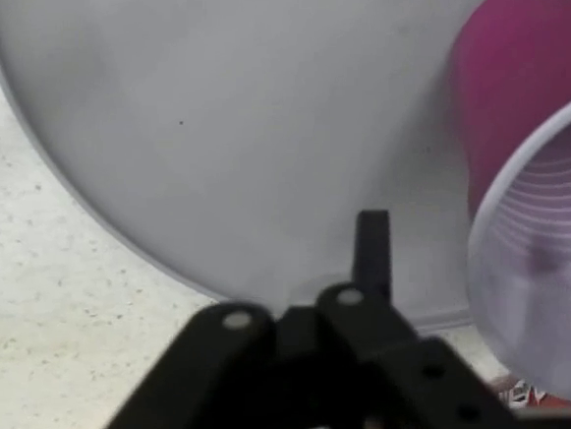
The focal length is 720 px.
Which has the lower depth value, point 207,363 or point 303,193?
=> Point 207,363
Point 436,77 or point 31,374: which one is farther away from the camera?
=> Point 31,374
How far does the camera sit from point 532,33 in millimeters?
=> 185 mm
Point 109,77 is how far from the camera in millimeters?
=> 261 mm
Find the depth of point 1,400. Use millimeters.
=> 355 mm
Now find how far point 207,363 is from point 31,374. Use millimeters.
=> 264 mm
